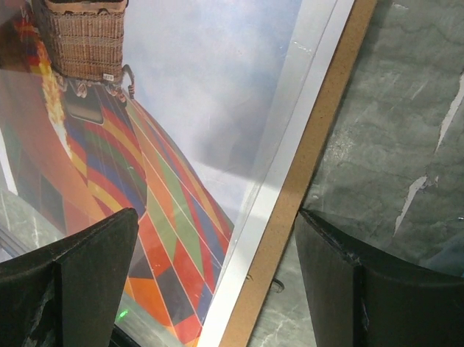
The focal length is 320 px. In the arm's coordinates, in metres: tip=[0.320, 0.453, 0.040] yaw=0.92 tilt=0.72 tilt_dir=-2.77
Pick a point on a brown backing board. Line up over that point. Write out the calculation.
Brown backing board: at (263, 267)
Where the gripper would land: (242, 195)
Offset right in the image: about 0.014 m
Offset up in the image: about -0.045 m
Image right, in the arm's axes = (cos(yaw), sin(yaw)) = (cos(0.92), sin(0.92)) = (0.606, 0.796)
Image up, in the arm's axes = (-sin(yaw), cos(yaw)) = (-0.796, 0.606)
Move = offset right * image right + offset up * image up = 0.014 * (0.606, 0.796) + (-0.045) * (-0.796, 0.606) = (0.044, -0.016) m
New position = tip + move = (0.320, 0.453) + (0.044, -0.016) = (0.364, 0.437) m
Distance to move = sqrt(0.044^2 + (-0.016)^2) = 0.047 m
Lined up already (within 0.02 m)? 0.047 >= 0.02, so no
